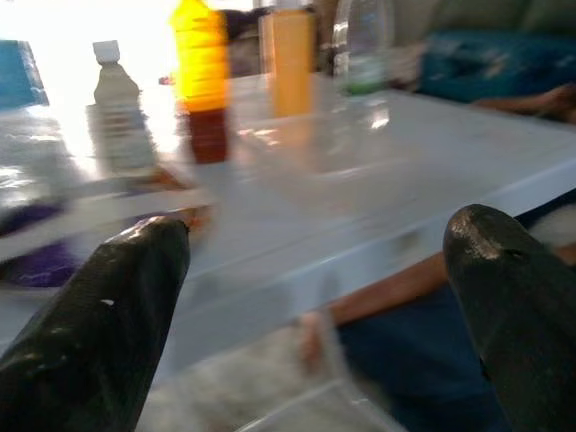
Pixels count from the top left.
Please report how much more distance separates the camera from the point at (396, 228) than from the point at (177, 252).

237 mm

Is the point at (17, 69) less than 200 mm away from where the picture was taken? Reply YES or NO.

NO

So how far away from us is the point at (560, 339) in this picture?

59 mm

